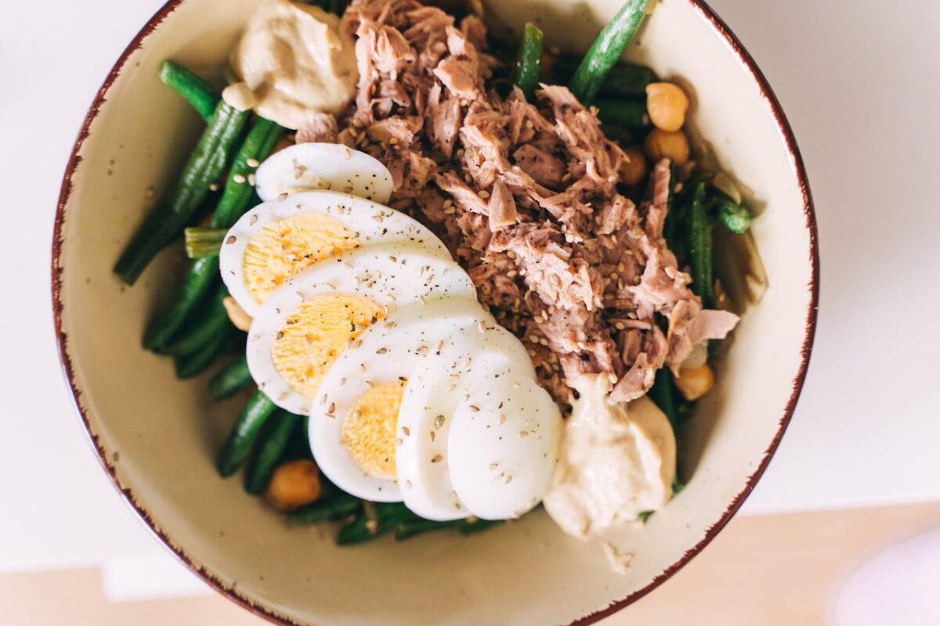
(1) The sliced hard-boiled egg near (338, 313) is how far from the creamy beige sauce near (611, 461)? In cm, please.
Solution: 7.0 cm
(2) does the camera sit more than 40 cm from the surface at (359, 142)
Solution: no
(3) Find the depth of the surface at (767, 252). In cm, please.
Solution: 24.5 cm
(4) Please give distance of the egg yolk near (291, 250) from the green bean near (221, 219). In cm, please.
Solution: 2.5 cm
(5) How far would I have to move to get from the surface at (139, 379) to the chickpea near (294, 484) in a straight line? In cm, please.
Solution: 4.6 cm
